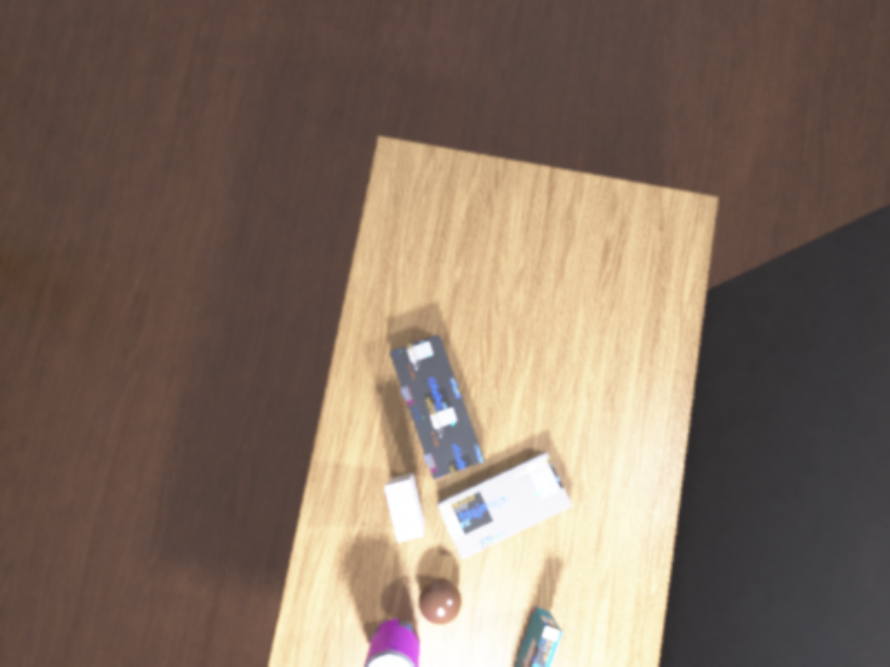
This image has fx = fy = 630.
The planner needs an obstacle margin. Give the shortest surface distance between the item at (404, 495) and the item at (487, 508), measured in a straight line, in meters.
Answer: 0.024
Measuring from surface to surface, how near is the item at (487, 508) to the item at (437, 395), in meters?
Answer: 0.025
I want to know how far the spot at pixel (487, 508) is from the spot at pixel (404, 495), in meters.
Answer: 0.130
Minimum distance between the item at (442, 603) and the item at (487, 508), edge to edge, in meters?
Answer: 0.031
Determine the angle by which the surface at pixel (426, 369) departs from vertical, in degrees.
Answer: 90
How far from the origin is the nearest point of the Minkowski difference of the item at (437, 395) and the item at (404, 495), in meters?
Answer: 0.025
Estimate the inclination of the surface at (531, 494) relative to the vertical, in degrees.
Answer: 90
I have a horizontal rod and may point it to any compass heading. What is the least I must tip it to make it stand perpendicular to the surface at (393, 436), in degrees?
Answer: 90
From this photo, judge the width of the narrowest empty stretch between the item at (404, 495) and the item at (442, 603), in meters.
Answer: 0.068
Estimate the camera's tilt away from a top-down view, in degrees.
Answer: 8
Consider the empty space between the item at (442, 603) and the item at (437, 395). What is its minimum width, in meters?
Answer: 0.124
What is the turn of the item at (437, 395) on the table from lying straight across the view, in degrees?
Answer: 70
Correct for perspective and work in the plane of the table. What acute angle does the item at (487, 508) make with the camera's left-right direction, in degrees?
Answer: 25
